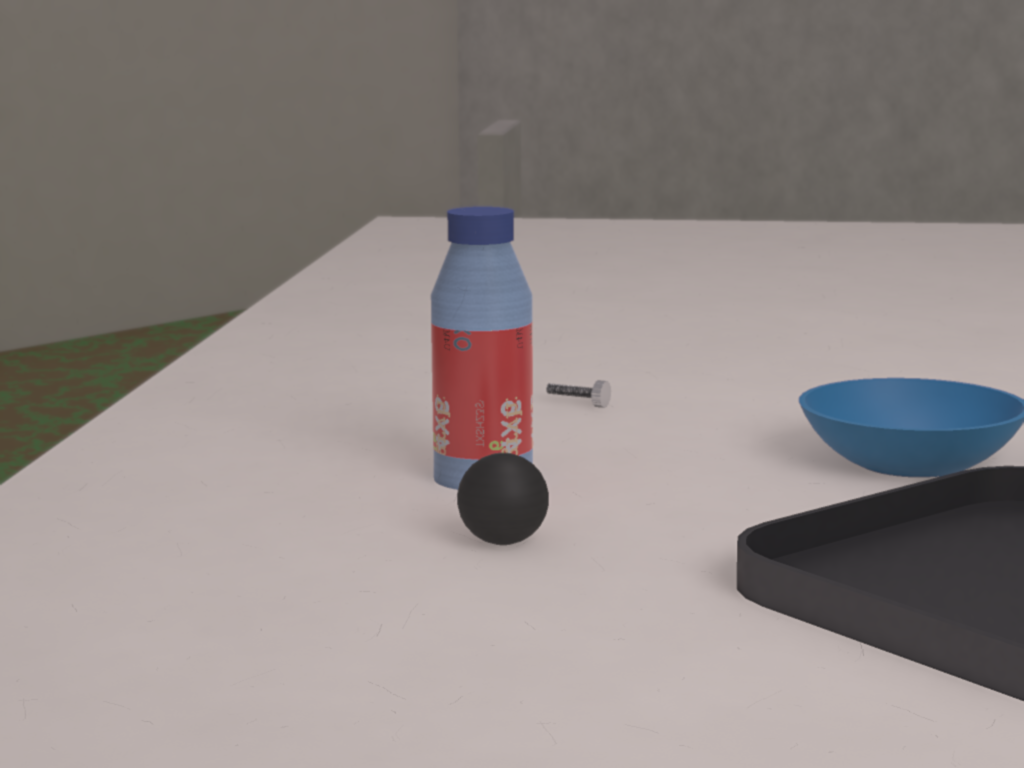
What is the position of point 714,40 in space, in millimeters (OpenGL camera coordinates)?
(454, 770, -4451)

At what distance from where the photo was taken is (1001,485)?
86.1cm

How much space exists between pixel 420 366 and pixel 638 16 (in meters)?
3.561

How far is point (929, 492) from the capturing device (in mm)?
839

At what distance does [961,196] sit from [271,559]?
3.455 metres

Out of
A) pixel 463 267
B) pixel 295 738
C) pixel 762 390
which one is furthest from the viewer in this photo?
pixel 762 390

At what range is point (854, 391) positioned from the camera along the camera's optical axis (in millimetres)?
972

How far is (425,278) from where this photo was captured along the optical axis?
1443 millimetres

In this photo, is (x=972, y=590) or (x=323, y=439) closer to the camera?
(x=972, y=590)

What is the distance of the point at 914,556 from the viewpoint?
31.01 inches

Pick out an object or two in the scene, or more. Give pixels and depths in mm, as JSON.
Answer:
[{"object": "bottle", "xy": [480, 346], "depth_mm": 879}, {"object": "bolt", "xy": [595, 394], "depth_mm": 1043}]

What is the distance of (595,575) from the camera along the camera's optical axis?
0.777 meters

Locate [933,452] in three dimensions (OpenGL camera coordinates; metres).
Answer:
(0.188, -0.031, -0.886)

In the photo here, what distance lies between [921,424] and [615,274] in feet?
1.680

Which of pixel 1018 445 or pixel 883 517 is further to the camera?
pixel 1018 445

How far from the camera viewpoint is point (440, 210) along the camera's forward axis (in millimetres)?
5072

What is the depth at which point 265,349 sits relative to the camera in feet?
3.944

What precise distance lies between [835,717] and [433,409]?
1.038 feet
